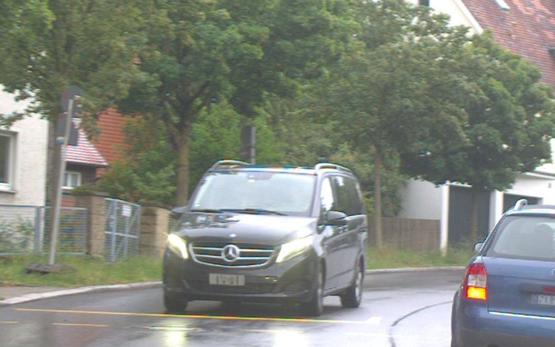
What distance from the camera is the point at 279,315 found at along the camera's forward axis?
2446 cm

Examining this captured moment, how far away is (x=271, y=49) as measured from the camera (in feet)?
121

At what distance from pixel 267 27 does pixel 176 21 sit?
11.5ft

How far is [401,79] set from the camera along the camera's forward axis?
4915 centimetres

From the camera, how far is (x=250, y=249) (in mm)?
24761

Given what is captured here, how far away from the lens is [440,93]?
4931cm

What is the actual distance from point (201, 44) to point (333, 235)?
14389 mm

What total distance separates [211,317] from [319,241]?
7.67 ft

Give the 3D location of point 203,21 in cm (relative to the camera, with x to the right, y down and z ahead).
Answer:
(-117, -241, 3380)

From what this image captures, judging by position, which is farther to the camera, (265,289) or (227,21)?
(227,21)

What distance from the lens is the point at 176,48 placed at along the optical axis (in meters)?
34.7

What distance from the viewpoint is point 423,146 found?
50777mm

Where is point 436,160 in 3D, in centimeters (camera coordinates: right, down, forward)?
(413, -33, 5496)

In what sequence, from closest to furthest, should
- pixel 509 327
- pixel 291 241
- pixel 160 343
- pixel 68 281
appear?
pixel 509 327, pixel 160 343, pixel 291 241, pixel 68 281

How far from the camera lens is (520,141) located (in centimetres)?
5309

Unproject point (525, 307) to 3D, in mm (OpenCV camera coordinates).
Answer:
(1748, 942, 15008)

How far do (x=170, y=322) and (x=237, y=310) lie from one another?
3.06m

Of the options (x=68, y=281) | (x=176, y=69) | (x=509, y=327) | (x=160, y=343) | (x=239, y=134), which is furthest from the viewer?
(x=239, y=134)

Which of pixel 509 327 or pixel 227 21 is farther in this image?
pixel 227 21

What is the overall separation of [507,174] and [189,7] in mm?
20725

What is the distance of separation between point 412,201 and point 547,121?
7.86 metres

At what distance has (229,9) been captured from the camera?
37646mm

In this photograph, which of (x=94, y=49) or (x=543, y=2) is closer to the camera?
(x=94, y=49)
